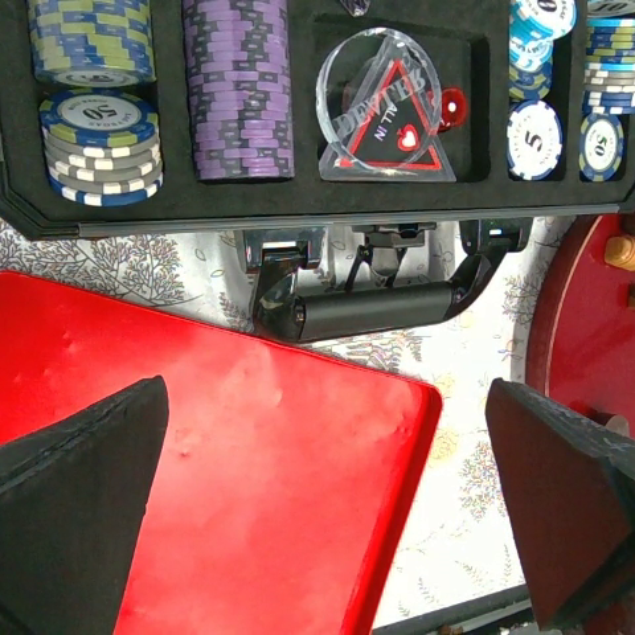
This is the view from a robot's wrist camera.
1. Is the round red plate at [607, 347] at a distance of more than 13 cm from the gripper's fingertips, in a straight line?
yes
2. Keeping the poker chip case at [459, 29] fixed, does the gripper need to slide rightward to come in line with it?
yes
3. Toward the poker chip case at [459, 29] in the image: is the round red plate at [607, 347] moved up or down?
up
